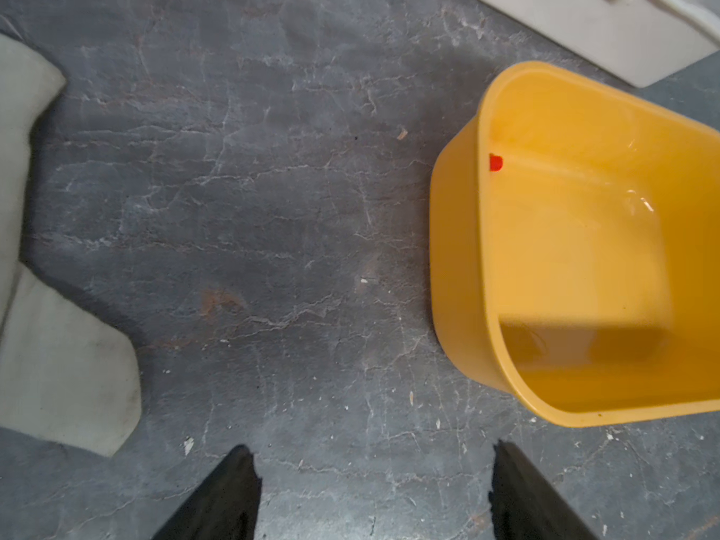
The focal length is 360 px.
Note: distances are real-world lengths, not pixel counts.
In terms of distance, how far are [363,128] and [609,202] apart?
20.9cm

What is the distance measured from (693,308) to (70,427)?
1.279ft

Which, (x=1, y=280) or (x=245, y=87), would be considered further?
(x=245, y=87)

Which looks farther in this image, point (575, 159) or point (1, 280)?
point (575, 159)

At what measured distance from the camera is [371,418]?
0.187 meters

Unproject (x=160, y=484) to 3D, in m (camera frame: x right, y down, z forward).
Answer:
(-0.083, 0.083, 0.151)

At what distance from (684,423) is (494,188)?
9.52 inches

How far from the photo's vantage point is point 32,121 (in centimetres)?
14.2

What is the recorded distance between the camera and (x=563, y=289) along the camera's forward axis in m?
0.246

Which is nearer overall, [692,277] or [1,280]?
[1,280]

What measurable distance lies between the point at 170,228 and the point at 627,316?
1.021 feet

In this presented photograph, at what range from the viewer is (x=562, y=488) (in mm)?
225

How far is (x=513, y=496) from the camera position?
0.075m

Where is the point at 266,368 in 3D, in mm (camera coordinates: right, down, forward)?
(-44, 44, 172)

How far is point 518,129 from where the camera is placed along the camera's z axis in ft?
0.737

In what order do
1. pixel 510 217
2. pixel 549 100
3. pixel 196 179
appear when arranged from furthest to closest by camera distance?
pixel 510 217 → pixel 549 100 → pixel 196 179

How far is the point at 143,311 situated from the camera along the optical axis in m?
0.157

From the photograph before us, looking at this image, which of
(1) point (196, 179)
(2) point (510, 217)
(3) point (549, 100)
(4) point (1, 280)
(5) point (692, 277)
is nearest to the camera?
(4) point (1, 280)

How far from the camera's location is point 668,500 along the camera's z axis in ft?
0.854

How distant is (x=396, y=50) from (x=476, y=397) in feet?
0.684

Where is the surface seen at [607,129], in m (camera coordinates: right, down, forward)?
(0.158, -0.084, 0.223)

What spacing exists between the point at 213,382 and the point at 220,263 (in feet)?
0.169

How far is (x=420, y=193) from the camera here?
21.8cm
